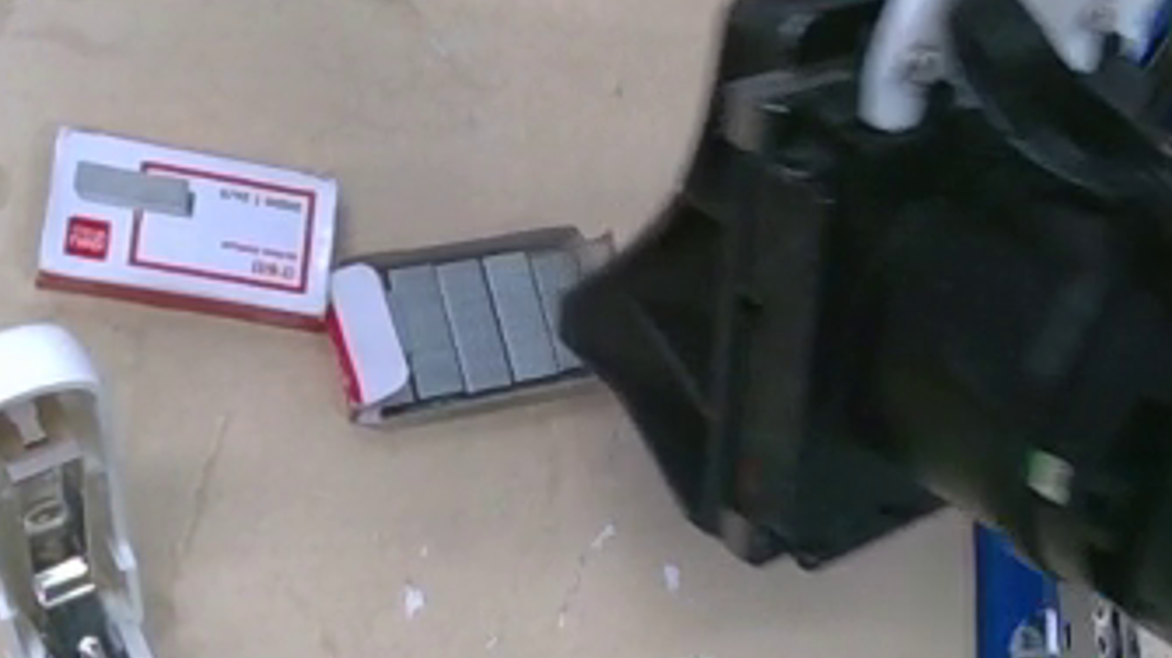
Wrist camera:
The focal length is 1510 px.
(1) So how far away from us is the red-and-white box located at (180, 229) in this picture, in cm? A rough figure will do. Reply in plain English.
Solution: Relative to the camera, the red-and-white box located at (180, 229) sits at a depth of 36 cm.
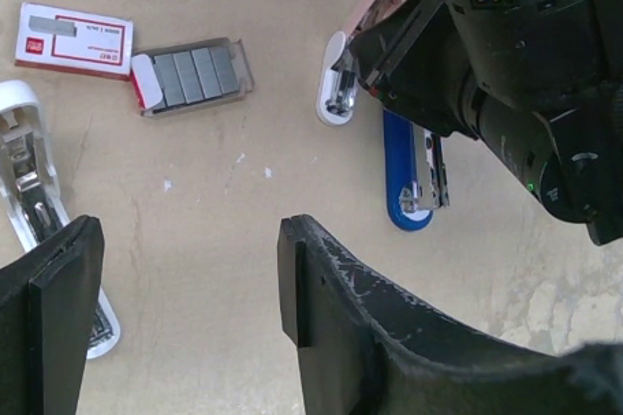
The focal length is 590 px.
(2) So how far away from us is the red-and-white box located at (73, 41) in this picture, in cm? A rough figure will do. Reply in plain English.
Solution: Relative to the camera, the red-and-white box located at (73, 41) sits at a depth of 36 cm.
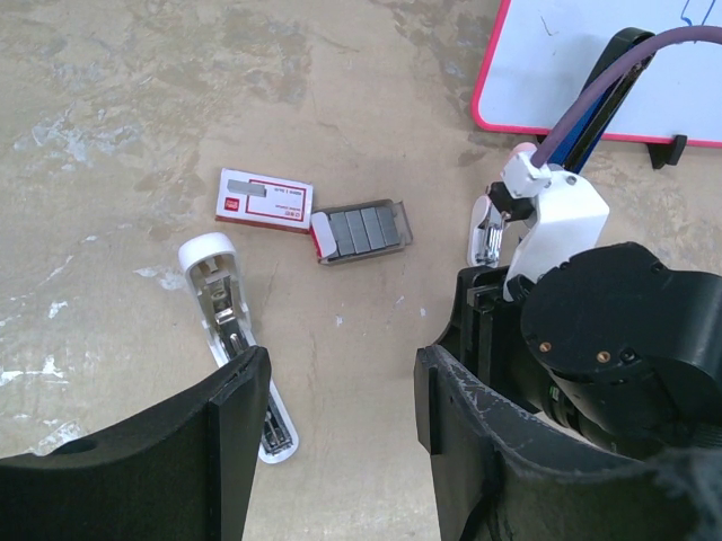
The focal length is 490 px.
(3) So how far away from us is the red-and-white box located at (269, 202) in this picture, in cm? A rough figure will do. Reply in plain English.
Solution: Relative to the camera, the red-and-white box located at (269, 202) sits at a depth of 36 cm.
